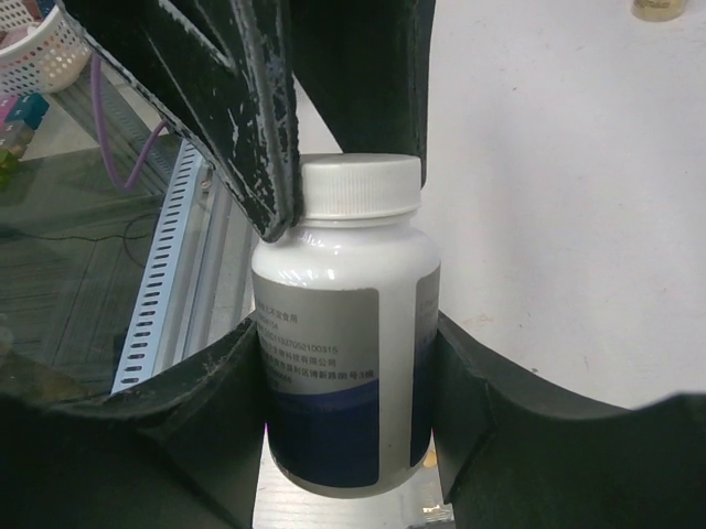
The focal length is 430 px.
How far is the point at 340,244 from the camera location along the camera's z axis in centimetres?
9.7

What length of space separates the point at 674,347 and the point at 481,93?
31.0 cm

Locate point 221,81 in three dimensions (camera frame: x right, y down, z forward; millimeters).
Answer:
(-29, -40, 92)

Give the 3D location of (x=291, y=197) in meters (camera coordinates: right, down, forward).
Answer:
(-0.014, -0.015, 0.093)

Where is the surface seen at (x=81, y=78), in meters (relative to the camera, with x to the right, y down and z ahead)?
(-0.441, -0.305, 0.685)

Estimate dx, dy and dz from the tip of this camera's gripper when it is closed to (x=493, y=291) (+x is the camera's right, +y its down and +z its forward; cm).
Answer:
(11.4, 0.2, 20.0)

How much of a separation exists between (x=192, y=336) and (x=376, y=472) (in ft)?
1.052

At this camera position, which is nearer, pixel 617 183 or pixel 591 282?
pixel 591 282

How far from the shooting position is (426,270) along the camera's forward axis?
0.340 ft

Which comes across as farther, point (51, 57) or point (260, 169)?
point (51, 57)

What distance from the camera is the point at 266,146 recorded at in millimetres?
87

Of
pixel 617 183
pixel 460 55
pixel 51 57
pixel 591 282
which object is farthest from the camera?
pixel 51 57

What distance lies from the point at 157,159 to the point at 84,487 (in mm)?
567

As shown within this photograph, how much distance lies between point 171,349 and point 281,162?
0.350m

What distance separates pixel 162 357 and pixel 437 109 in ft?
1.230

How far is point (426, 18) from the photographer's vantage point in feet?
0.361

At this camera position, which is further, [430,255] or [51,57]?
[51,57]

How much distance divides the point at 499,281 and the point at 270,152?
11.78 inches

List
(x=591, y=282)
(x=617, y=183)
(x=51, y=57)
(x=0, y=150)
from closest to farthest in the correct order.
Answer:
(x=591, y=282), (x=617, y=183), (x=0, y=150), (x=51, y=57)

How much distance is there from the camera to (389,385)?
10.5 cm

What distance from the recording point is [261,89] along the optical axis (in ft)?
0.271

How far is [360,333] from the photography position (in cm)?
9.8

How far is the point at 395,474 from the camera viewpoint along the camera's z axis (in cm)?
11.4

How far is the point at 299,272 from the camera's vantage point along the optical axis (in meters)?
0.097

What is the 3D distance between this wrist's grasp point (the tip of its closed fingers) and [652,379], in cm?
25.8

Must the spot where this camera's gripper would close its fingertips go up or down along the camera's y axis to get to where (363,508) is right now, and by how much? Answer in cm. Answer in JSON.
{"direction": "down", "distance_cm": 14.7}

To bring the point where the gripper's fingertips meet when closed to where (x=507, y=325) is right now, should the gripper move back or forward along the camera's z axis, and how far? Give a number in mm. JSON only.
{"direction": "forward", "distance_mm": 183}
